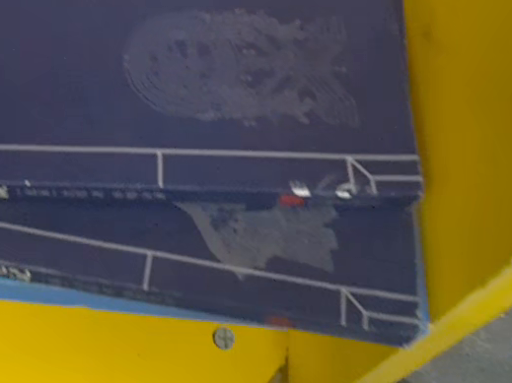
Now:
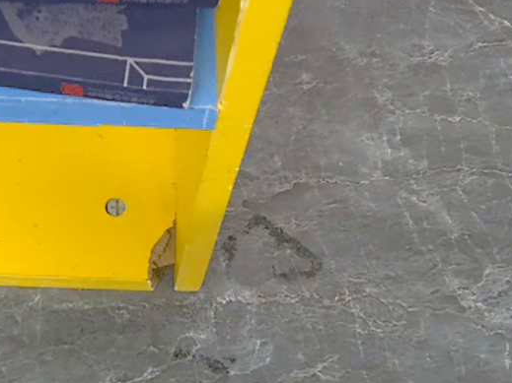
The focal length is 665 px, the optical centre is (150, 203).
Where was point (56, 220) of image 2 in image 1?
[160, 348]
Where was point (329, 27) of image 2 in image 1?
hidden
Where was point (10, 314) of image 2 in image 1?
out of view
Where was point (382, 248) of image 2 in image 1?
out of view
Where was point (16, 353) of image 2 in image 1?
out of view
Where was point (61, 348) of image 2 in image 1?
out of view
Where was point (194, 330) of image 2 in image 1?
out of view
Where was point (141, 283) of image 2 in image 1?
out of view
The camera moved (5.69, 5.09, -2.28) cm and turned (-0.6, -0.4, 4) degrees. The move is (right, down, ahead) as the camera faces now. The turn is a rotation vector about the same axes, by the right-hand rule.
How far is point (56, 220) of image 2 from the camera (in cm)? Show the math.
Same point in image 1: (160, 348)
Lens distortion: small, but non-square pixels can throw off triangulation
Depth by eye: about 32.7 cm
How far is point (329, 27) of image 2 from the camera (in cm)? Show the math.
Same point in image 1: hidden, so can't triangulate
Depth by eye: about 40.9 cm
